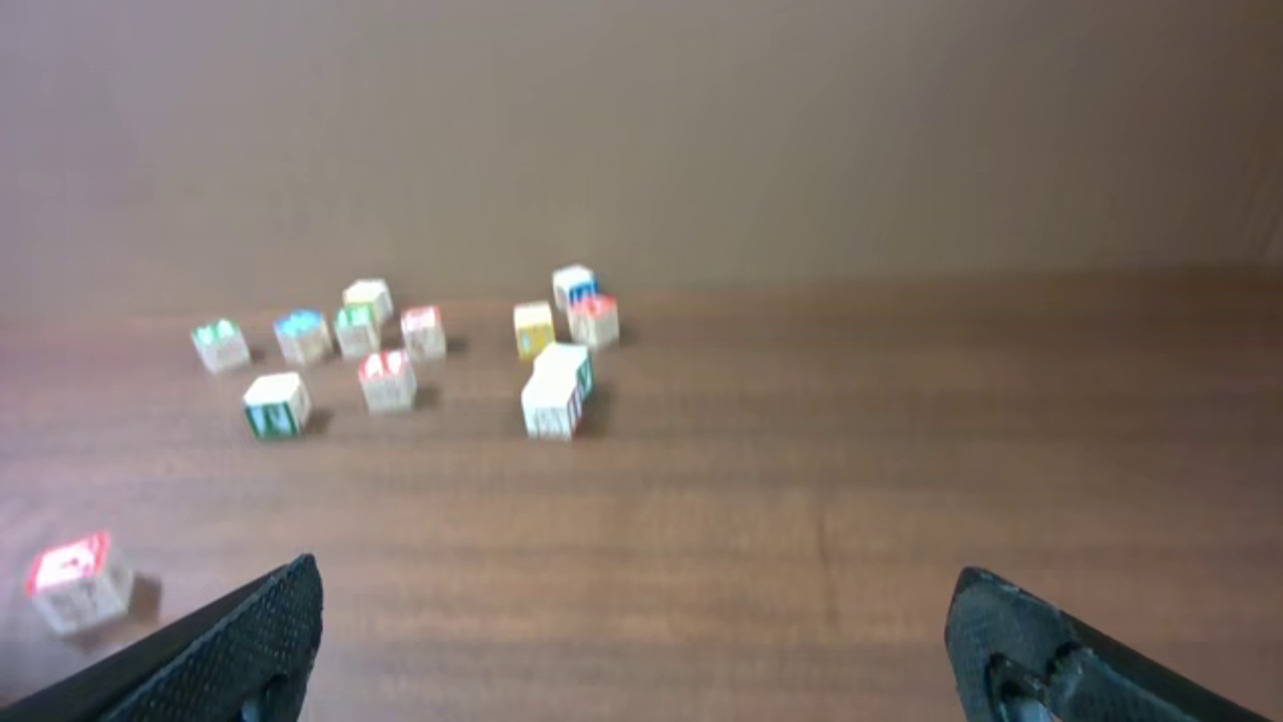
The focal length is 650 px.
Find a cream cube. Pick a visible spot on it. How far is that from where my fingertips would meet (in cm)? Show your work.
Where the fingertips would meet: pixel (634, 598), depth ≈ 9.5 cm
Cream cube: pixel (389, 384), depth ≈ 45.9 cm
Ahead = object depth - fingertip depth = 45.9 - 9.5 = 36.4 cm
Right of the fingertips ≈ -17.3 cm
Down from the fingertips ≈ -1.7 cm
Straight-line distance = sqrt(ahead^2 + right^2 + down^2) = sqrt(36.4^2 + (-17.3)^2 + (-1.7)^2) = 40.3 cm
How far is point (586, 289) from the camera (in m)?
0.572
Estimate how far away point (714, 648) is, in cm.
27.7
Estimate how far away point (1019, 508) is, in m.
0.334
